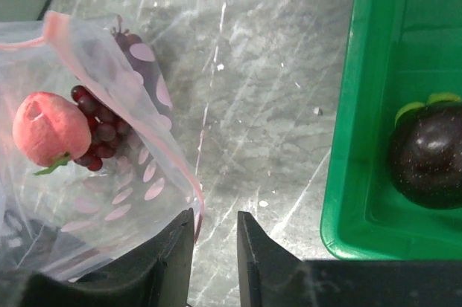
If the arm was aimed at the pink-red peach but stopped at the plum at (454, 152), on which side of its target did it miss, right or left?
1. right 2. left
1. right
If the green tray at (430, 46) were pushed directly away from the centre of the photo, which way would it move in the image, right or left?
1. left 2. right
2. right
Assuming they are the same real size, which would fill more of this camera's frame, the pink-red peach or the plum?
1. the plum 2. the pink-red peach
1. the plum
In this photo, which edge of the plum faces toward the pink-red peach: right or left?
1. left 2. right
1. left
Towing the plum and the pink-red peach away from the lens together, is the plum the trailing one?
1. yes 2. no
1. yes
